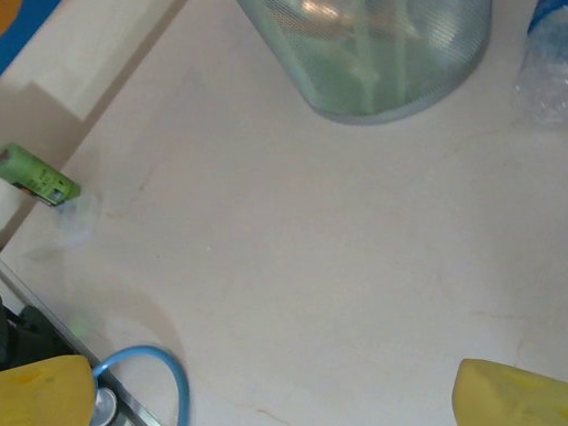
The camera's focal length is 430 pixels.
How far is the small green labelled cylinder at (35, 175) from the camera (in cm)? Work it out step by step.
True size ≈ 4.5 cm
Edges: (26, 192), (44, 163)
Size in the image = √((44 − 26)² + (192 − 163)²) = 34 px
Depth = focal length × true size ÷ size in the image = 430 × 4.5 ÷ 34 = 56.9 cm
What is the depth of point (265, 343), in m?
0.39
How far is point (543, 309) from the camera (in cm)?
30.4
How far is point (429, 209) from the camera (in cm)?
37.6
